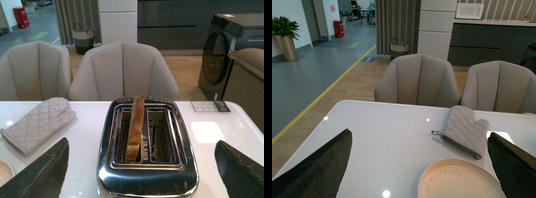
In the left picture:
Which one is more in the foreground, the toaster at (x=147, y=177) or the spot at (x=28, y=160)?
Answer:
the toaster at (x=147, y=177)
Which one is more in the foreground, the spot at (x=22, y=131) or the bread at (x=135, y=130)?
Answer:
the bread at (x=135, y=130)
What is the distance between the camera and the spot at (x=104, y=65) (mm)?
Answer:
889 millimeters
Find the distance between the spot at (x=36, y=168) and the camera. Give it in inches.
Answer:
2.9 inches
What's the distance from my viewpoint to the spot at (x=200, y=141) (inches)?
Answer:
23.0 inches
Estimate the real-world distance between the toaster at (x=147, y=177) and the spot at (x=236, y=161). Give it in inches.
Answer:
7.8 inches
